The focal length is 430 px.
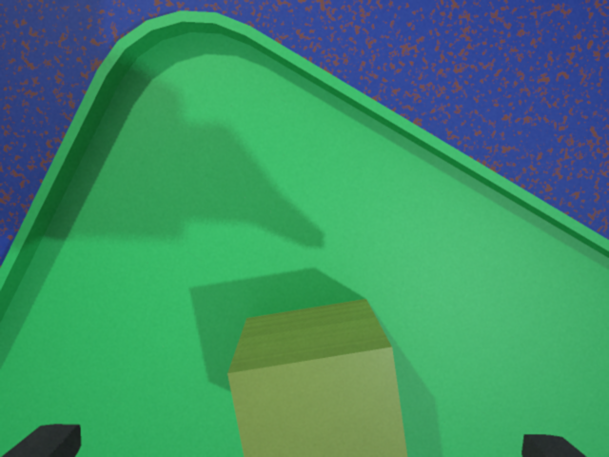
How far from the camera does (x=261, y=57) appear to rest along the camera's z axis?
0.157 meters

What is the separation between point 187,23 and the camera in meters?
0.146

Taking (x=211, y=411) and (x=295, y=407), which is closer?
(x=295, y=407)

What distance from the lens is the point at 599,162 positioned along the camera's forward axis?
167mm

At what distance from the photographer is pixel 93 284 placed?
0.168 m

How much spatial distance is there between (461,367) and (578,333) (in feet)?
0.157

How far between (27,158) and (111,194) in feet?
0.115

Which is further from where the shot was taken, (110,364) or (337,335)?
(110,364)

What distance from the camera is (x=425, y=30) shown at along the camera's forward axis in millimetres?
160

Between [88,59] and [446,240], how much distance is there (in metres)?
0.150

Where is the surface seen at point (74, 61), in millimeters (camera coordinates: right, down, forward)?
(-84, -61, 159)

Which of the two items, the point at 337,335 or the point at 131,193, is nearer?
the point at 337,335

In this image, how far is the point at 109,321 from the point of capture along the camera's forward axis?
0.170m

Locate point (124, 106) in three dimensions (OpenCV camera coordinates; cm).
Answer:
(-6.6, -4.5, 15.9)

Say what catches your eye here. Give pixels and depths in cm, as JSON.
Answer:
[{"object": "block", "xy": [317, 385], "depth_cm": 12.5}, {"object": "tray", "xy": [278, 219], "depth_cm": 16.5}]

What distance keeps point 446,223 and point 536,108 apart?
5.5 cm

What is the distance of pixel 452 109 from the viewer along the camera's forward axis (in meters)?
0.164

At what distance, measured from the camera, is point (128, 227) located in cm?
16.5
